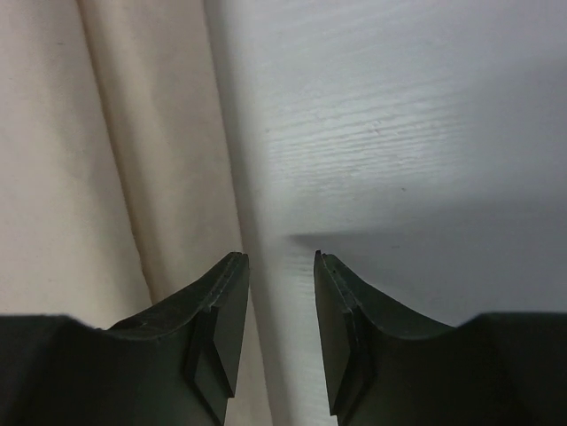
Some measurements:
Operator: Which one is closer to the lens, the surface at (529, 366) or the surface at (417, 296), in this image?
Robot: The surface at (529, 366)
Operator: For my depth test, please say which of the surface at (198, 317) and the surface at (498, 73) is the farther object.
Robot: The surface at (498, 73)
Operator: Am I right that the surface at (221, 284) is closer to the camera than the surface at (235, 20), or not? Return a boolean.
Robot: True
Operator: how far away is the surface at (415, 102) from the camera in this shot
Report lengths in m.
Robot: 0.126m
